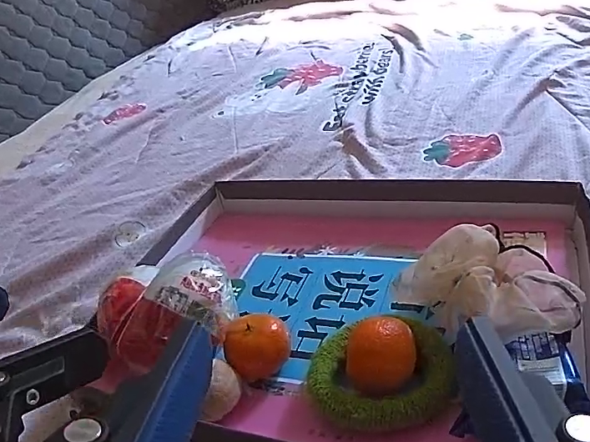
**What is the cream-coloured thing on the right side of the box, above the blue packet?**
It looks like a bunched-up piece of sheer cream fabric with dark edging.

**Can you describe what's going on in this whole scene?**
A shallow box with a pink inside sits on a pale pink cloth printed with strawberries. It holds orange fruits, a fuzzy green ring, a bunched piece of cream fabric, a red item in clear wrapping and a blue sheet with Chinese characters. Dark gripper parts reach in from the bottom of the view.

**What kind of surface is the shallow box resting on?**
It is resting on a bed or similar soft surface covered with a pale pink, strawberry-printed cloth.

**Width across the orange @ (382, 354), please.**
1.4 inches

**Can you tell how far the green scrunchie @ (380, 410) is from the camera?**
8.8 inches

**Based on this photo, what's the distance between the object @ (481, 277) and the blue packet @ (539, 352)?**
1.9 inches

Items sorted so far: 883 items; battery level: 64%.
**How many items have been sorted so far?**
So far, 883 items have been sorted.

